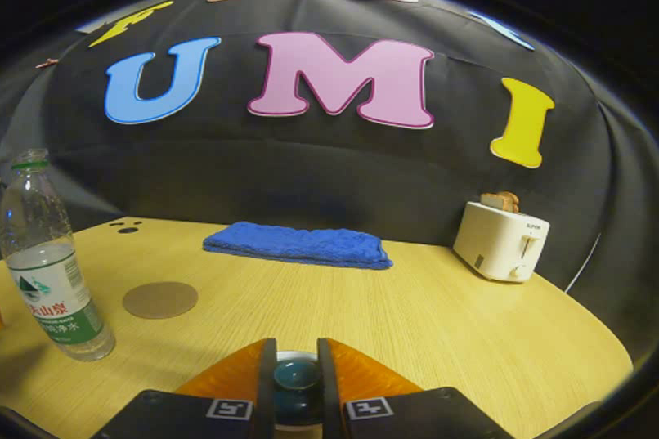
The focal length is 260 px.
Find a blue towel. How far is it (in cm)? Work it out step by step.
Position in the image: (342, 248)
Edge pixels: (206, 238), (384, 251)
Size in pixels = sqrt((384 - 206)^2 + (251 - 238)^2) = 178 px
Physical size: about 37.0 cm
Depth = focal length * physical size / size in pixels = 260 * 37.0 / 178 = 54.0 cm
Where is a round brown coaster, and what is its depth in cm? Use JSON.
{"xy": [160, 299], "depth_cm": 31.0}
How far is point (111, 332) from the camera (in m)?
0.210
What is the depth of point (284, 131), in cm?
52.6
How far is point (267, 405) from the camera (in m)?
0.076
